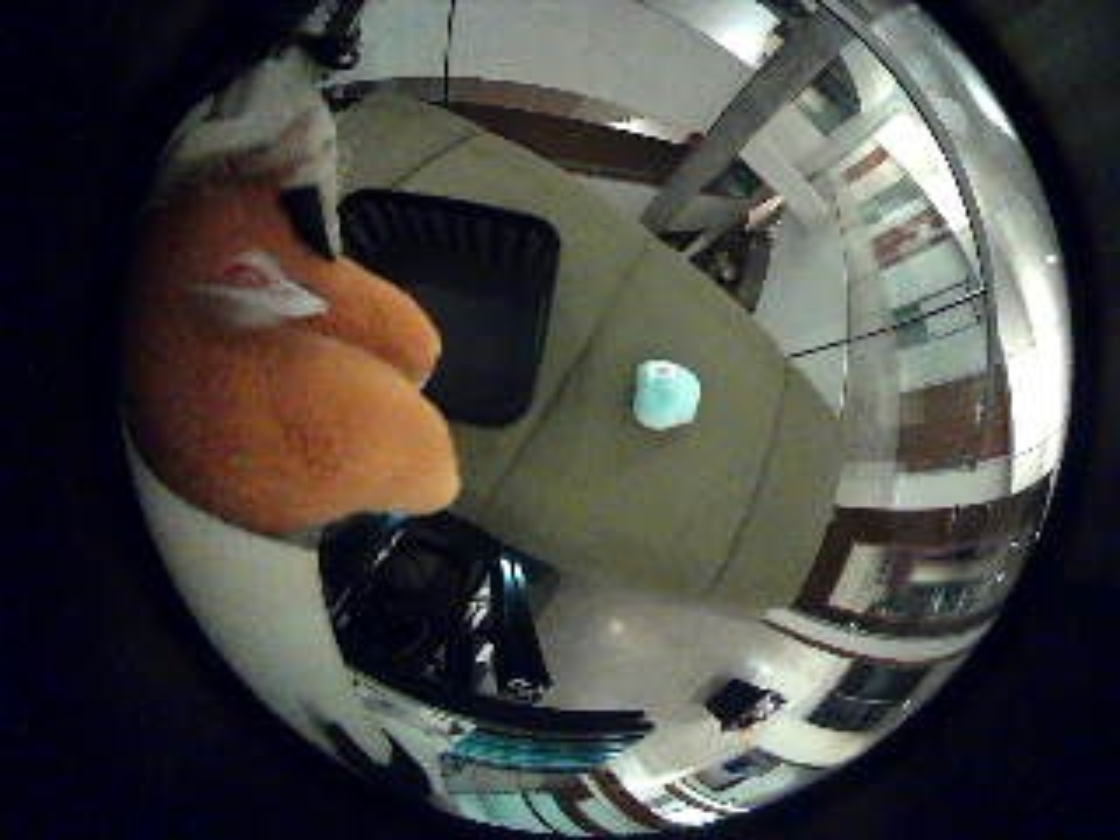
To grasp the teal soft toy seen at column 666, row 390, what opening width is needed?
1: 5.1 centimeters
2: 52.2 centimeters
3: 11.1 centimeters
4: 24.0 centimeters
-> 3
camera to the teal soft toy seen at column 666, row 390 distance pls
1: 68.0 centimeters
2: 24.8 centimeters
3: 15.0 centimeters
4: 41.0 centimeters
-> 4
